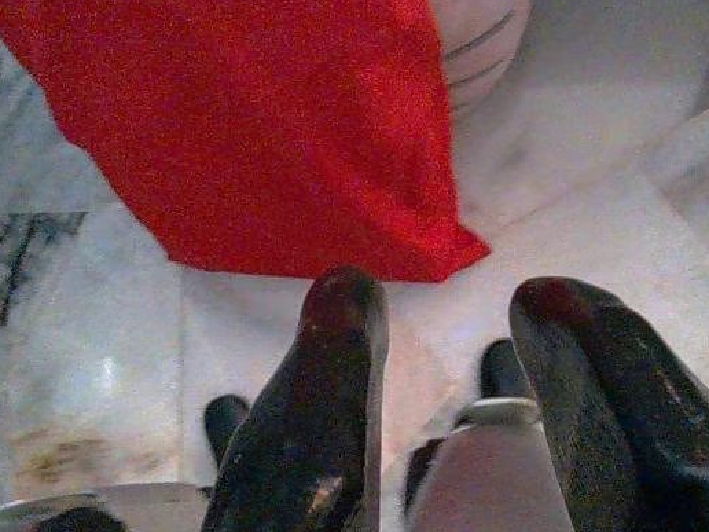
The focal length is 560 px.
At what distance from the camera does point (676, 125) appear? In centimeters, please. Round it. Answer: about 57 centimeters
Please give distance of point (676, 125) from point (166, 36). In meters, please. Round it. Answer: about 0.51 meters
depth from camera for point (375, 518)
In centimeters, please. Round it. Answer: about 7 centimeters
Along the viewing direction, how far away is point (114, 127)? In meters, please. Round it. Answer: about 0.45 meters
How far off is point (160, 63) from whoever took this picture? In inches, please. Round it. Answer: about 15 inches
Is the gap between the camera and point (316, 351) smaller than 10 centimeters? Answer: yes
